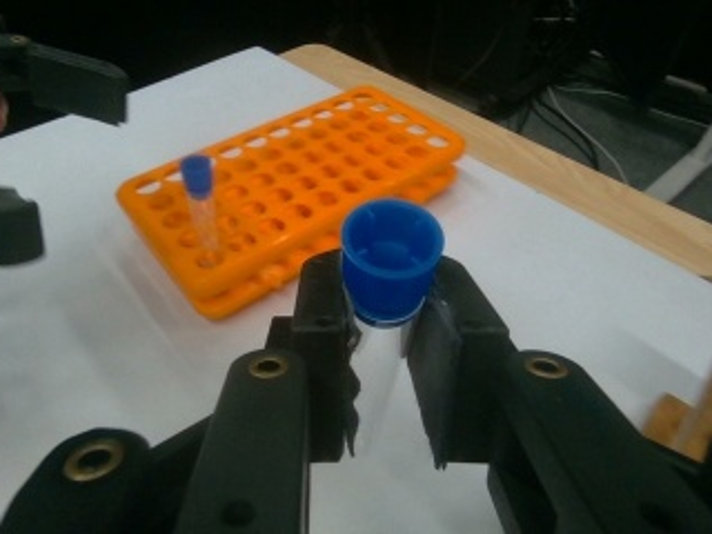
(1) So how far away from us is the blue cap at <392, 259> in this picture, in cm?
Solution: ~7.5 cm
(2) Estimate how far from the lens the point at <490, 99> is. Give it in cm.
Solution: ~163.5 cm
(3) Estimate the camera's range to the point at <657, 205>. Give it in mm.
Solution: ~443 mm
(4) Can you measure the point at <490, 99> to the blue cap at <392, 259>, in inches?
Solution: ~67.5 in
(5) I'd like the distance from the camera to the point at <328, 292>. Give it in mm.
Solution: ~75 mm
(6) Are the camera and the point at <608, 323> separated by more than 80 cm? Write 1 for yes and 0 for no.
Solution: 0
